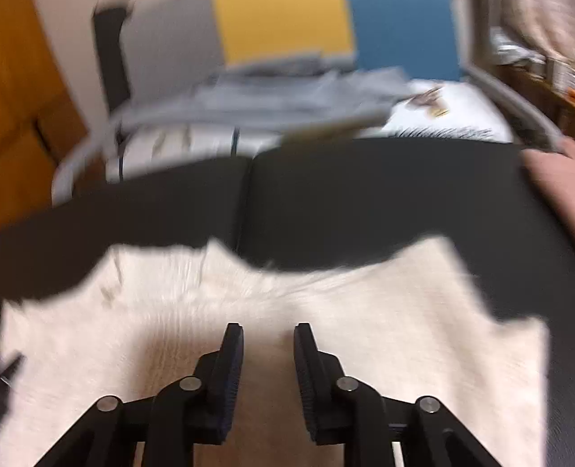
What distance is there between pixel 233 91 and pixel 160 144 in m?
0.233

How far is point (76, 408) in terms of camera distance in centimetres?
11.7

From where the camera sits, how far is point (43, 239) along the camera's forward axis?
0.978 feet

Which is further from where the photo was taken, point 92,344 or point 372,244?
point 372,244

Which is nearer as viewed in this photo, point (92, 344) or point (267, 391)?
point (267, 391)

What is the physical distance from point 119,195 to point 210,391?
0.338 meters

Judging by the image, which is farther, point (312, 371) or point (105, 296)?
point (105, 296)

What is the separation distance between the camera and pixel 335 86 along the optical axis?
63.1cm

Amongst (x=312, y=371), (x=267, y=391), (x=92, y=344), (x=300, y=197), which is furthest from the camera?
(x=300, y=197)

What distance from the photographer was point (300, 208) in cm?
25.3

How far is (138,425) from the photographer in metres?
0.056

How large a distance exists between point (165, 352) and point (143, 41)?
99.1cm

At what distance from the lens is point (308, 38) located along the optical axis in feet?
2.178

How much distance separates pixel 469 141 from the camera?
0.300 m

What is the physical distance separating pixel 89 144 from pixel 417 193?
2.652 ft

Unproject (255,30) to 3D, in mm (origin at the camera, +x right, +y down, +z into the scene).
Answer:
(-80, -612, 657)

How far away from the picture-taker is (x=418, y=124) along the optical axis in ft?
1.745

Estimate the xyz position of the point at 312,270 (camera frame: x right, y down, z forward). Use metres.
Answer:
(0.019, 0.027, 0.207)

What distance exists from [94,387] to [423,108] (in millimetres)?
748

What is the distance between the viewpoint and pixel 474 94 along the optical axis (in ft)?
1.904

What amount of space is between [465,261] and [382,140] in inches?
7.17

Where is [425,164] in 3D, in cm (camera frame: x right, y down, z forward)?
(15.5, -7.9, 27.5)

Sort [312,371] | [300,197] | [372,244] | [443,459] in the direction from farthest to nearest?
[300,197] → [372,244] → [312,371] → [443,459]
